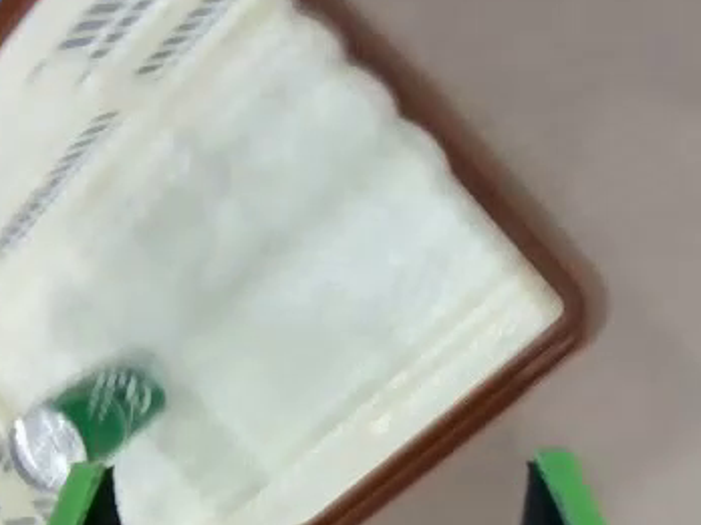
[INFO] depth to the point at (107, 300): 490 millimetres.
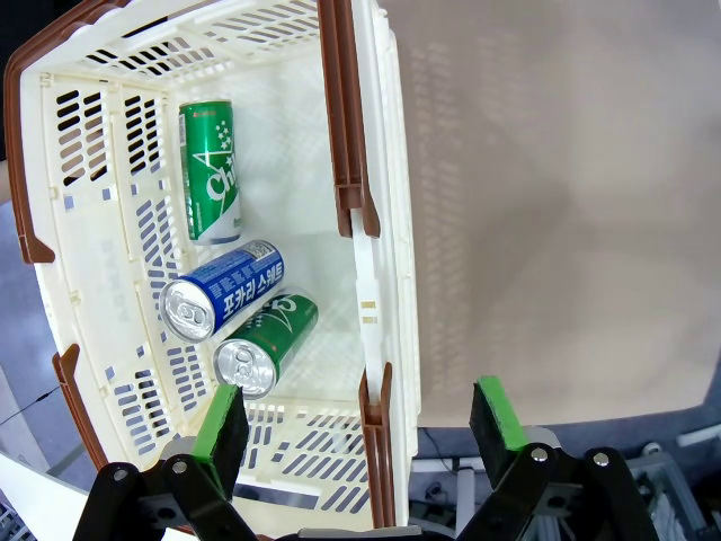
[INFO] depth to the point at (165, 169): 379 millimetres.
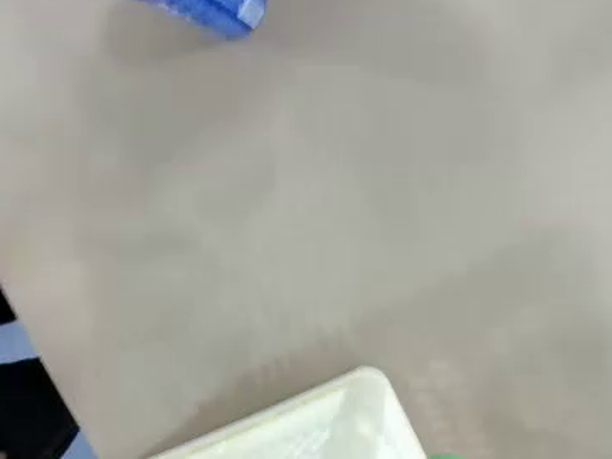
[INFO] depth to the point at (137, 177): 413 millimetres.
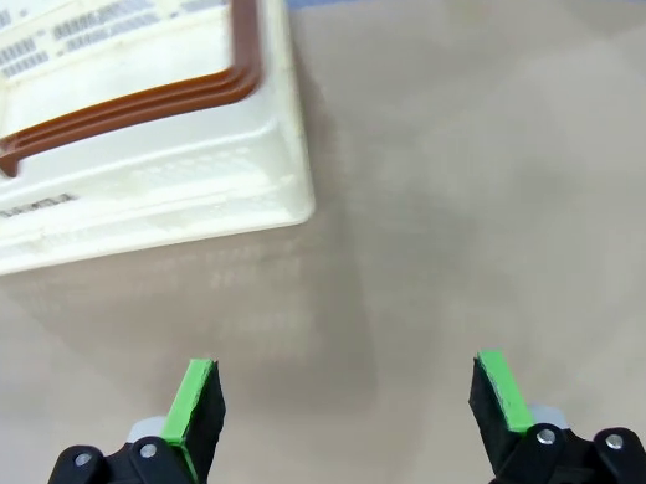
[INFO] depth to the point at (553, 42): 404 millimetres.
